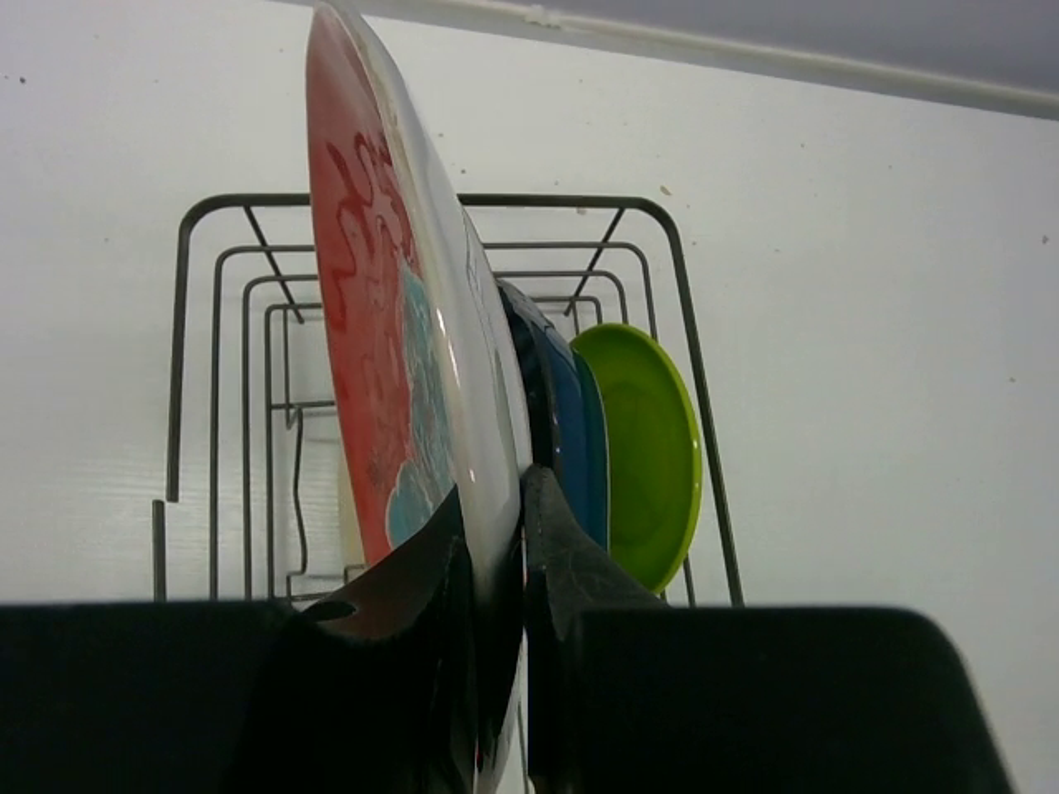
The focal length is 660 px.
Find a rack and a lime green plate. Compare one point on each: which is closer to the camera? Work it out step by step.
Rack: at (568, 290), depth ≈ 45.2 cm
Lime green plate: at (652, 429), depth ≈ 32.4 cm
Depths: 32.4 < 45.2
Closer: lime green plate
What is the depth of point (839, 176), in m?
0.521
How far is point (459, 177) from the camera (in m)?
0.457
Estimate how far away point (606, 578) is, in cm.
8.5
